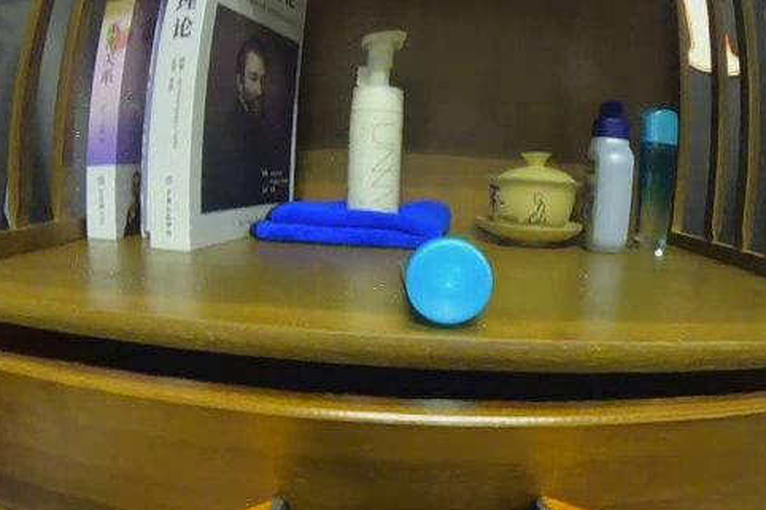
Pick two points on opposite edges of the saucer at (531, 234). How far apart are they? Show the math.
True span ~ 8.0 cm
Edge pixels: (483, 229), (579, 235)
Apparent span = sqrt((579 - 483)**2 + (235 - 229)**2) = 96 px
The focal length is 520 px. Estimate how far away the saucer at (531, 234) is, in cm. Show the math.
Distance from the camera = focal length * true span / apparent span = 520 * 8.0 / 96 = 43.3 cm
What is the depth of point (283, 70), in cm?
40.9
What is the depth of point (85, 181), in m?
0.343
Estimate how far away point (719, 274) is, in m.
0.332
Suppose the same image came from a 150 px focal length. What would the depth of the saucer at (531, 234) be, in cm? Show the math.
Distance from the camera = focal length * true span / apparent span = 150 * 8.0 / 96 = 12.5 cm
